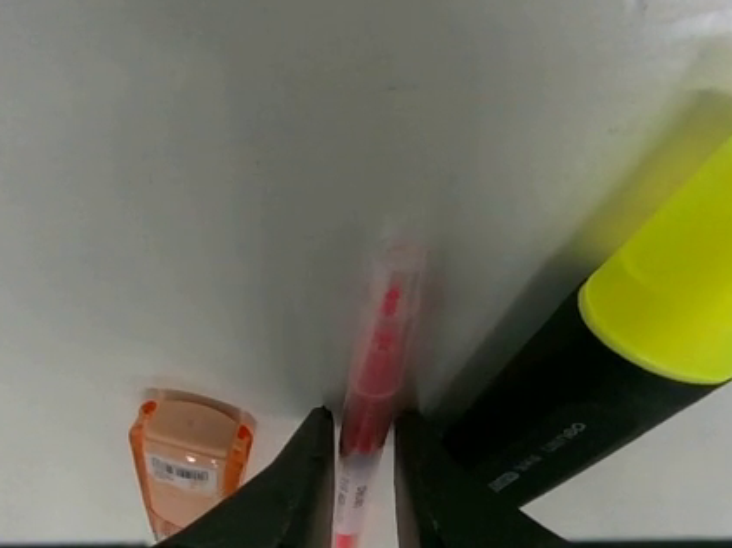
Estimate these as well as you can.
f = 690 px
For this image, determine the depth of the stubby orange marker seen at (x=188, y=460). 14.9 cm.
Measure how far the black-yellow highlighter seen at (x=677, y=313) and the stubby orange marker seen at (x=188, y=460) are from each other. 10.7 cm.
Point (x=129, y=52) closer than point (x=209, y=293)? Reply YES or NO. YES.
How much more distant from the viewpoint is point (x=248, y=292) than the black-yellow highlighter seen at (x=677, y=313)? 3.3 cm.
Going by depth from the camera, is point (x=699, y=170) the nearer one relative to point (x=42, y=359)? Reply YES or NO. YES.
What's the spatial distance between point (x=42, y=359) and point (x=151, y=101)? 8.3 cm.
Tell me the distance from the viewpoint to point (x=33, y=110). 10.0 cm.
